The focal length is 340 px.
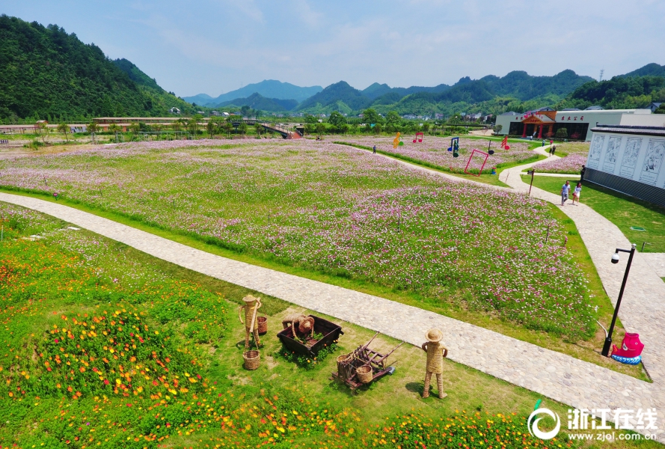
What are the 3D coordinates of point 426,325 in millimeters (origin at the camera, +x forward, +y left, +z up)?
(12844, -3602, -3845)

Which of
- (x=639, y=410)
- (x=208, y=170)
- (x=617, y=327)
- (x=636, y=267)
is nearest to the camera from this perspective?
(x=639, y=410)

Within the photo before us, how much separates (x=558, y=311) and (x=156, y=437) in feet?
47.4

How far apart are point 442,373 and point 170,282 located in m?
12.2

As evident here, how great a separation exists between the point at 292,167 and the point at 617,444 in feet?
134

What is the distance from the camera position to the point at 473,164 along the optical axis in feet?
158

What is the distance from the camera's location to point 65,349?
31.2 ft

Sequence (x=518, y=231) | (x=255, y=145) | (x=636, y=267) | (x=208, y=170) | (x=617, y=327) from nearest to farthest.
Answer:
1. (x=617, y=327)
2. (x=636, y=267)
3. (x=518, y=231)
4. (x=208, y=170)
5. (x=255, y=145)

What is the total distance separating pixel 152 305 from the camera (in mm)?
12906

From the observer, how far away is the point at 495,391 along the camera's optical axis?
383 inches

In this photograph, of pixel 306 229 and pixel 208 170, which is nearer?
pixel 306 229

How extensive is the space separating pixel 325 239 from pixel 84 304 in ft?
40.0

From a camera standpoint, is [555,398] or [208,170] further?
[208,170]

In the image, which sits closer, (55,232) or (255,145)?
(55,232)

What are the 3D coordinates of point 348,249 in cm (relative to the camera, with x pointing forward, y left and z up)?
(1914, -89, -143)

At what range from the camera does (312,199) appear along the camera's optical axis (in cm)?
2948

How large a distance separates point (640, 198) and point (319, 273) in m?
31.7

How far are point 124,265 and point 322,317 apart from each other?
36.7 feet

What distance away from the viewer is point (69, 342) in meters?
9.64

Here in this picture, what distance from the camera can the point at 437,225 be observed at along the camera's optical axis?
71.6ft

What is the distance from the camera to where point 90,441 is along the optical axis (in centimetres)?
746

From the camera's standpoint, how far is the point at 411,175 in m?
36.6

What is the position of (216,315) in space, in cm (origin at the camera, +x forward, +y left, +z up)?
(1328, 458, -359)
